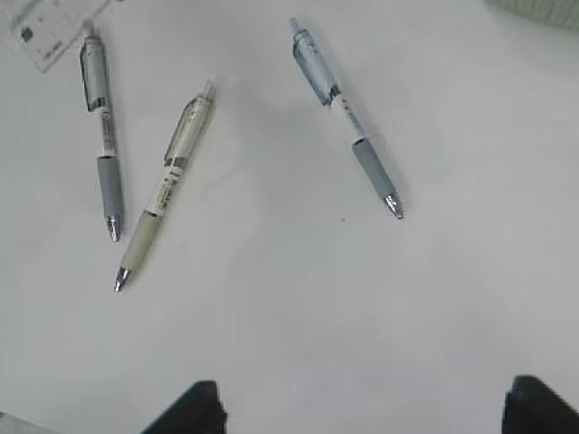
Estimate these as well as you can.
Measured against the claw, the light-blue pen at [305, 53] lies left.
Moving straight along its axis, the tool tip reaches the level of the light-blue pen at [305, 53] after 0.342 meters.
